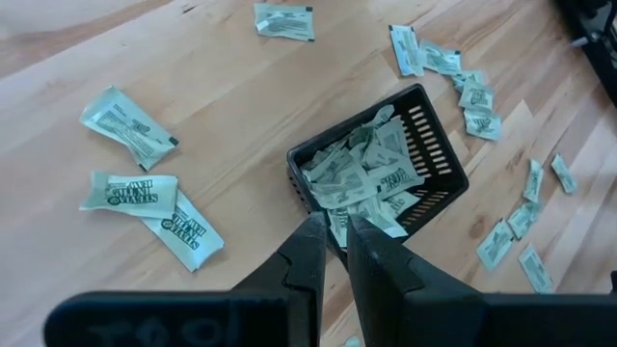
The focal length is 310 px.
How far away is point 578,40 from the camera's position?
0.51m

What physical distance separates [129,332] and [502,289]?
442 mm

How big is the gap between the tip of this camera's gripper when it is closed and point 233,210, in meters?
0.17

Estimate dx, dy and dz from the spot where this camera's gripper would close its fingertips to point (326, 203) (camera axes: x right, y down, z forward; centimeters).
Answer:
(0.4, 0.5, 16.7)

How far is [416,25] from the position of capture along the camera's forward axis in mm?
379

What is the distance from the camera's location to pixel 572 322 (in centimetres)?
3.6

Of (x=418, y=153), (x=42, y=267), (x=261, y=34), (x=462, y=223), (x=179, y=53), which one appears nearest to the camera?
(x=42, y=267)

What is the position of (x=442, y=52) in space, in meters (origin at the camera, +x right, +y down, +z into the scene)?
(0.165, -0.154, 0.386)

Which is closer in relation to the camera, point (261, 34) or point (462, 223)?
point (261, 34)

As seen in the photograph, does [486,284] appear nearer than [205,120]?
No

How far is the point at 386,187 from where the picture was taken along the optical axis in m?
0.30

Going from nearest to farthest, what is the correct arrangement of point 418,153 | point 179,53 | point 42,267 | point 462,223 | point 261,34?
point 42,267 < point 179,53 < point 261,34 < point 418,153 < point 462,223

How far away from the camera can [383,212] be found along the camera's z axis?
28.6 centimetres

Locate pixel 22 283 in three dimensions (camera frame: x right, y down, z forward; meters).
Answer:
(-0.190, 0.071, 0.204)

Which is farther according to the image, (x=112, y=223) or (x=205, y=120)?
(x=205, y=120)

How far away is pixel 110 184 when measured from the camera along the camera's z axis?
228 millimetres

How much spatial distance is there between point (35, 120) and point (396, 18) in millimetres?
363

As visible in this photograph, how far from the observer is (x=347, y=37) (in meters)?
0.34

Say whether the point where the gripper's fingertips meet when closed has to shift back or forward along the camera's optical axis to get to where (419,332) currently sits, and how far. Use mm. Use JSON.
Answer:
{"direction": "back", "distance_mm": 55}

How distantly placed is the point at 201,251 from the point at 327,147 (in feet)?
0.46

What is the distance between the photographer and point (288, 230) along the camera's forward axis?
0.924ft

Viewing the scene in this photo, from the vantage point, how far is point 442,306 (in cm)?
4.7

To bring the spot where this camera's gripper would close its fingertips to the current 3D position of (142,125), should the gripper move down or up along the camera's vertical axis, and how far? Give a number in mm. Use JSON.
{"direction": "up", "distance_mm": 58}

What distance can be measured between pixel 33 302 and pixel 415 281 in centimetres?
25.8

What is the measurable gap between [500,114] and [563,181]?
0.15 metres

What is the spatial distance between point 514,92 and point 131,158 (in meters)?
0.48

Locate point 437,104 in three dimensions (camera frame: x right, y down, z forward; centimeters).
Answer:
(15.3, -8.6, 37.5)
